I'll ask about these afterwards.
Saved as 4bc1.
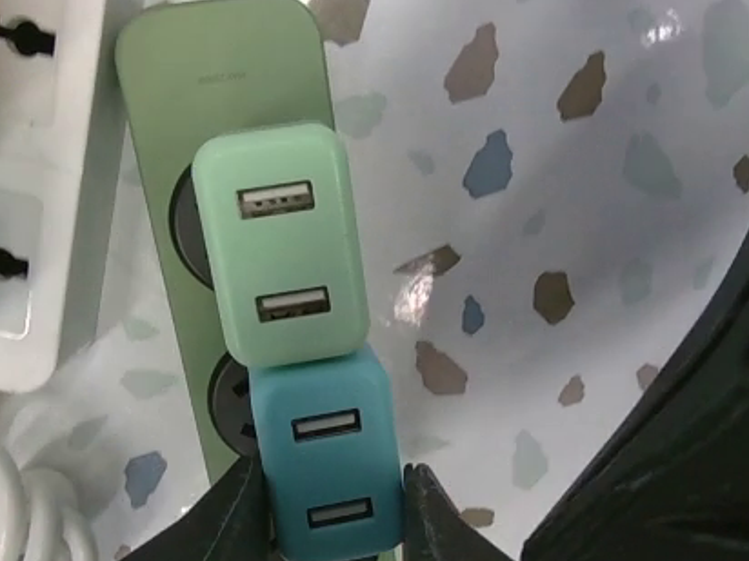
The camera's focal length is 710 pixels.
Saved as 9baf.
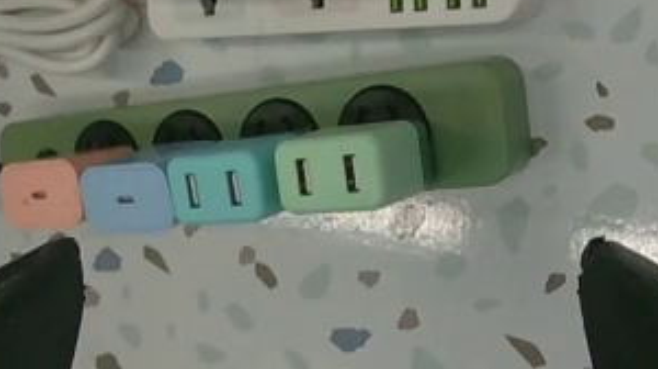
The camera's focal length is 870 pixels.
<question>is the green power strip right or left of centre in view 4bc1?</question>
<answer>left</answer>
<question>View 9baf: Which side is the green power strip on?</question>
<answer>right</answer>
